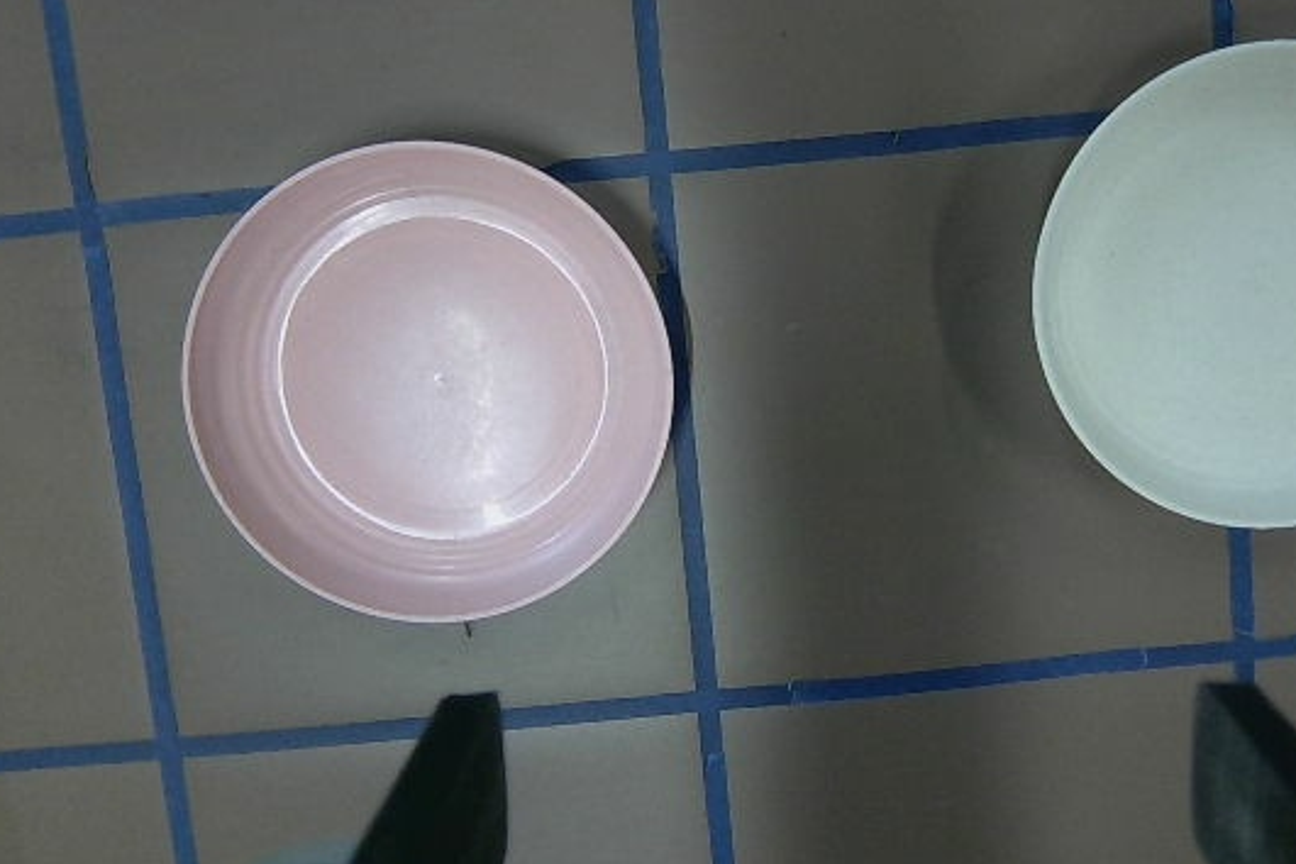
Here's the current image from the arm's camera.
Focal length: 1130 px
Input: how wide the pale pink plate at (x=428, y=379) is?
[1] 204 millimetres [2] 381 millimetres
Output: [1] 204 millimetres
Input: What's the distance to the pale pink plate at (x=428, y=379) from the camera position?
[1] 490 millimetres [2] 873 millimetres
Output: [1] 490 millimetres
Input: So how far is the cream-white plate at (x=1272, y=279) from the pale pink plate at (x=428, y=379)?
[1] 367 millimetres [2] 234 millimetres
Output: [1] 367 millimetres
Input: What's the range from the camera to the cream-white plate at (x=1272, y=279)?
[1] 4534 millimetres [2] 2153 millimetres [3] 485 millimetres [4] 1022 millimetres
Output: [3] 485 millimetres
